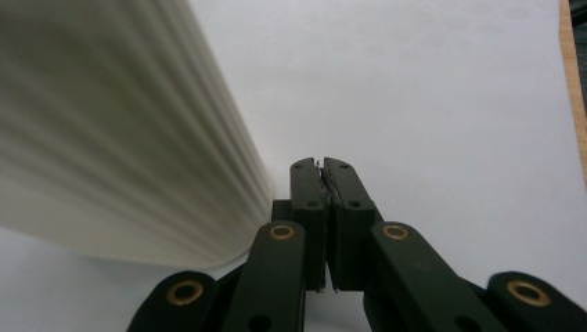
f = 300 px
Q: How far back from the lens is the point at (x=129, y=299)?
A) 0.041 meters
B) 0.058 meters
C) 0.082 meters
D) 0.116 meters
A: D
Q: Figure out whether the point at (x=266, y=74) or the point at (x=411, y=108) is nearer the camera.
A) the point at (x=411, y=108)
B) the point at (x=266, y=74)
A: A
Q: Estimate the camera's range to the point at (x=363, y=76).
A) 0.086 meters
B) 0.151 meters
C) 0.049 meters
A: B
